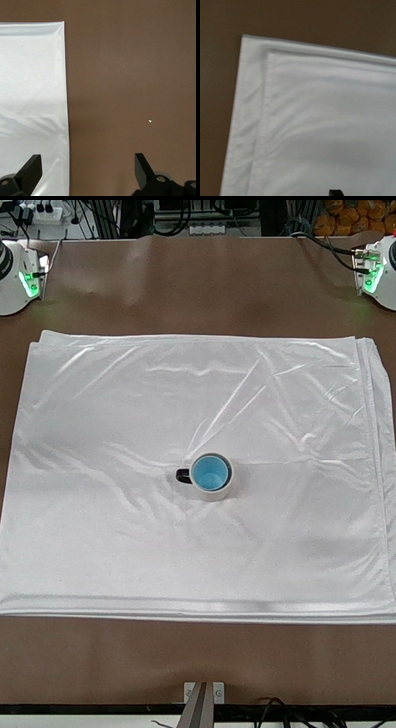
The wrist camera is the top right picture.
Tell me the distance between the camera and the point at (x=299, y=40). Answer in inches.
14.9 inches

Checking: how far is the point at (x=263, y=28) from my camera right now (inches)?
14.5 inches

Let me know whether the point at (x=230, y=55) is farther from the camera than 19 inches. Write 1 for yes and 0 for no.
0

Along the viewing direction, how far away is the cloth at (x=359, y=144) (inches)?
15.8 inches

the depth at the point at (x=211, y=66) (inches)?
14.2 inches

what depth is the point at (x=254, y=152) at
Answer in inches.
14.8 inches

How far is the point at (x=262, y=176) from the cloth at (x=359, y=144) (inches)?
6.4 inches

